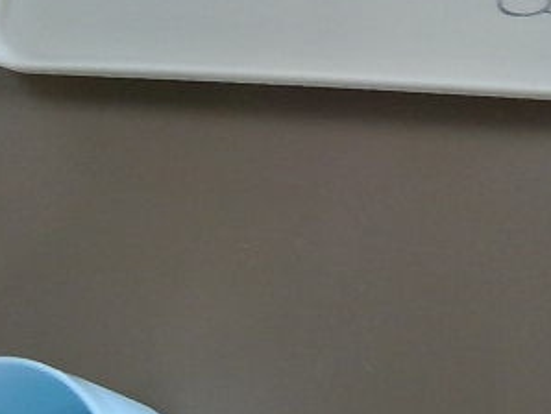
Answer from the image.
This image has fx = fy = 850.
Of the two, the point at (540, 357) and the point at (145, 85), which is closest to the camera? Reply in plain English.
Looking at the point at (540, 357) and the point at (145, 85), what sits nearer the lens is the point at (540, 357).
From the viewpoint of this shot, is the point at (291, 71) under 6.6 inches away? Write 1 for yes and 0 for no.
0
Please estimate how far the point at (540, 357) lies from the point at (233, 124). Reply in plain English.
The estimated distance from the point at (233, 124) to the point at (540, 357) is 6 inches.
Depth reading at the point at (30, 318)? Reply in plain English.
By my estimate, the point at (30, 318) is 13 inches from the camera.
Depth to the point at (348, 108), please. Reply in plain English.
The camera sees the point at (348, 108) at a depth of 13 inches.
Estimate, in the real 3D scene, the distance from the point at (291, 71) to the point at (30, 318). Reply in plain English.
A string stretched from the point at (291, 71) to the point at (30, 318) would measure 5 inches.
what is distance of the point at (426, 198) to the camera
Reply in plain English.
From the lens, the point at (426, 198) is about 12 inches away.
From this vantage point, how far off is the point at (233, 124)? Reply in plain English.
From where the picture was taken, the point at (233, 124) is about 13 inches away.
